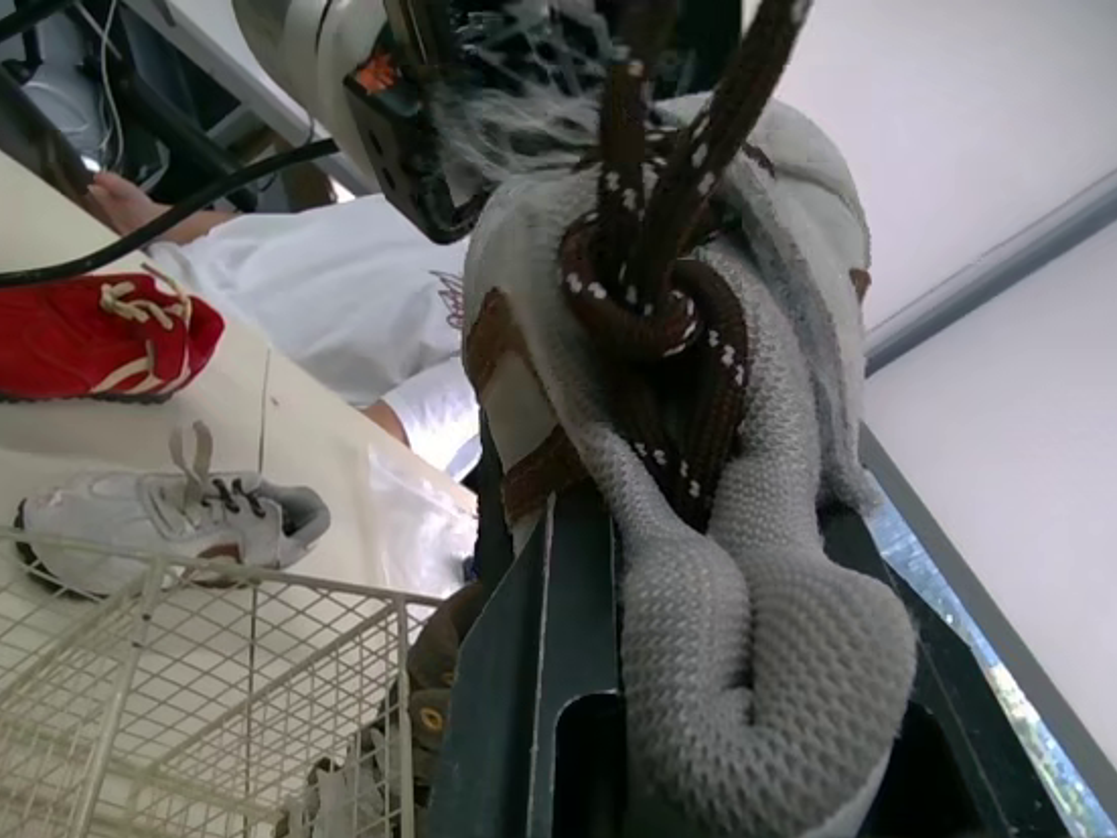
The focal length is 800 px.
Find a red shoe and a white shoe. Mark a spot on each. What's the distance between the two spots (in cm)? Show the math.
Red shoe: at (96, 335), depth: about 43.0 cm
White shoe: at (240, 518), depth: about 42.8 cm
Difference in the image plane: about 12.9 cm
Depth difference = 43.0 - 42.8 = 0.2 cm
Total distance = sqrt(difference in the image plane^2 + depth difference^2) = sqrt(12.9^2 + 0.2^2) = 12.9 cm
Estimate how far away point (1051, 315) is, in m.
0.925
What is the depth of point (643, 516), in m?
0.071
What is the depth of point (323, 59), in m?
0.195
